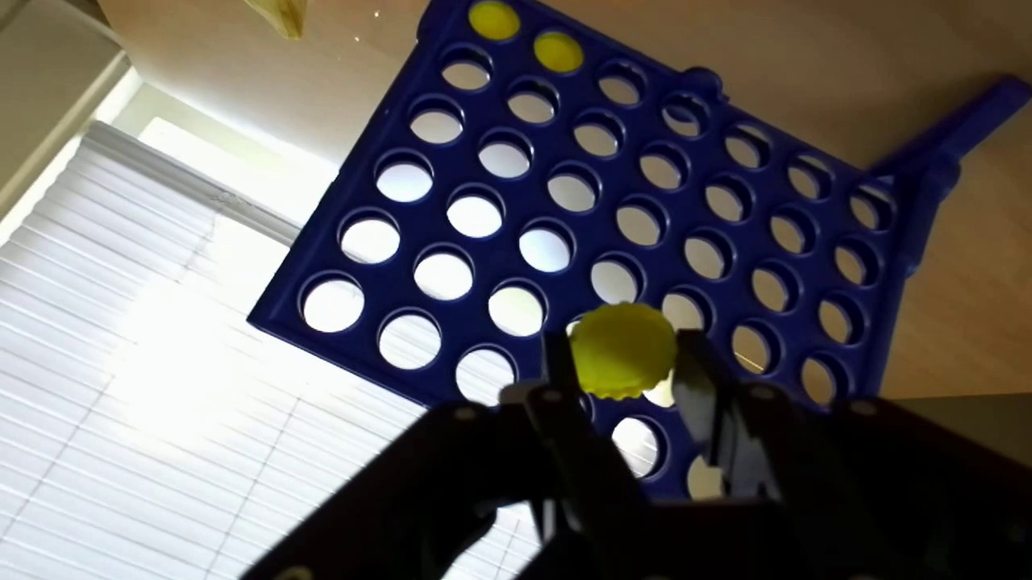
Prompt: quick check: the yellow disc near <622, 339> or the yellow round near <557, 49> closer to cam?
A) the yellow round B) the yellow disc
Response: B

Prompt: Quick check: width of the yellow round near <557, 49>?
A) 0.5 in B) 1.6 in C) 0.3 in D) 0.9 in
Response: D

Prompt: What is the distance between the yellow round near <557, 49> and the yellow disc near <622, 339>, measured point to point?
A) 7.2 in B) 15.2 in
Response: A

